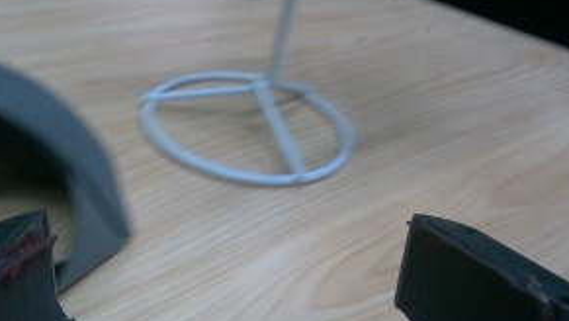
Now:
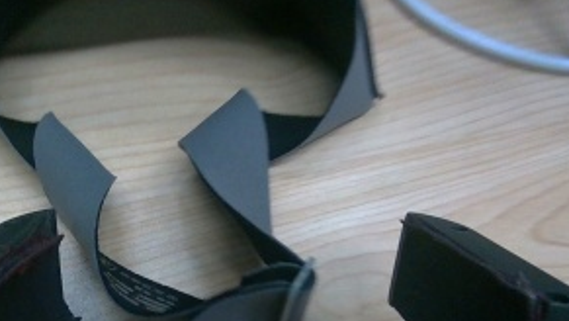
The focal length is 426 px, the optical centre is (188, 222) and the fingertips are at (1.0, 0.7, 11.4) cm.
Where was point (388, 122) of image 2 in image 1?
[141, 254]
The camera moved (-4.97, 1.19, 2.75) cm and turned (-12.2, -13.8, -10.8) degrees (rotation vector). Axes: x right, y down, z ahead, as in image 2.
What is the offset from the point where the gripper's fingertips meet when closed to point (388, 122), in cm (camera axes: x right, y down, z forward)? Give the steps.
In image 1: (141, 254)
Lens distortion: small
With the camera's turn undone = (141, 254) rotated by (12.2, 13.8, 10.8) degrees = (247, 163)
Shift in x = 247 − 388 = -141 px
Pixels from centre = 247 − 188 = 59 px
Depth = (focal length × move right − pixels from centre × move ahead) / shift = (426 × (-4.97) − 59 × 2.75) / (-141) = (-2117.22 − 162.25) / (-141) = -2279.47 / (-141) = 16.2 cm
Right of the camera = (x − centre x) × depth / focal length = (388 − 188) × 16.2 / 426 = 7.6 cm
Down from the camera = (y − centre y) × depth / focal length = (122 − 222) × 16.2 / 426 = -3.8 cm
Offset = (right, down, depth) − fingertips = (7.6, -3.8, 16.2) − (1.0, 0.7, 11.4) = (6.6, -4.5, 4.8) cm
If I closed now, would that point be between the fingertips? no
